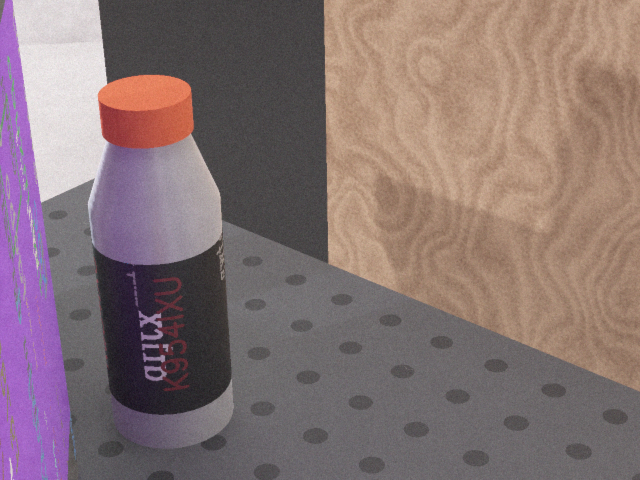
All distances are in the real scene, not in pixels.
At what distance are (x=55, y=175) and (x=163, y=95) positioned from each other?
168.7cm

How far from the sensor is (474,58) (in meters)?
0.705

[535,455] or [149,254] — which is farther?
[535,455]

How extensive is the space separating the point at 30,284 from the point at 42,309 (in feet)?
0.090

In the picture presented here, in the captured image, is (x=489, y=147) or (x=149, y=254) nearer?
(x=149, y=254)

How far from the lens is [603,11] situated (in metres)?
0.641

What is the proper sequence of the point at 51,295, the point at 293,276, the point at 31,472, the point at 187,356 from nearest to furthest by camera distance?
the point at 31,472 → the point at 51,295 → the point at 187,356 → the point at 293,276

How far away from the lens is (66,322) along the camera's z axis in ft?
1.731

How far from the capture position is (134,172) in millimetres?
408

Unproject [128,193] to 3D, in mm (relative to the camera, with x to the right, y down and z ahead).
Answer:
(-62, -15, 409)

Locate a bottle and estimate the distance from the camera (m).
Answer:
(160, 267), 0.417 m

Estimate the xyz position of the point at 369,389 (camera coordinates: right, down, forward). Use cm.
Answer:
(1.9, 5.7, 48.3)

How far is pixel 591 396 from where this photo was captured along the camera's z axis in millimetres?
476

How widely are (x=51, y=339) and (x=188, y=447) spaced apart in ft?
0.285

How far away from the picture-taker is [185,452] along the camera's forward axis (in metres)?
0.451

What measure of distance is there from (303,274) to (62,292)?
104 mm

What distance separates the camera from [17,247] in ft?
1.049

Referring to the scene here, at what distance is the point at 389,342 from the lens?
0.510m
